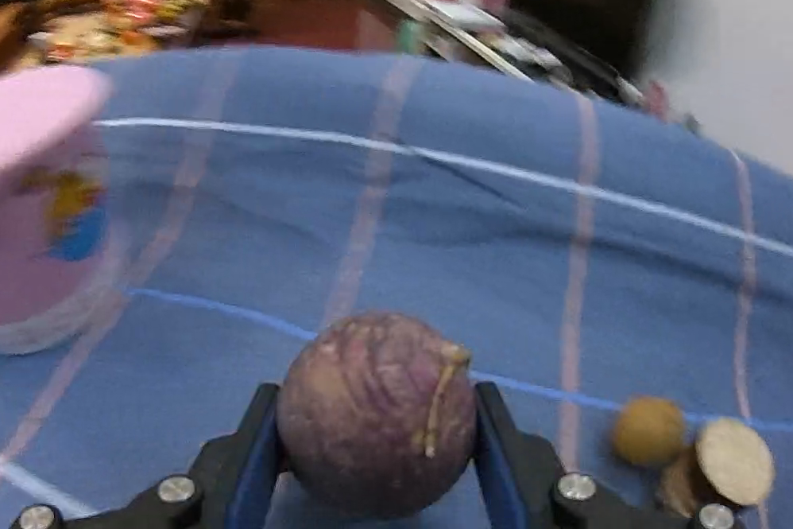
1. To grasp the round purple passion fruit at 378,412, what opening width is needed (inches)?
1.6 in
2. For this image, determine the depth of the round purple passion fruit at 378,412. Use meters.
0.089 m
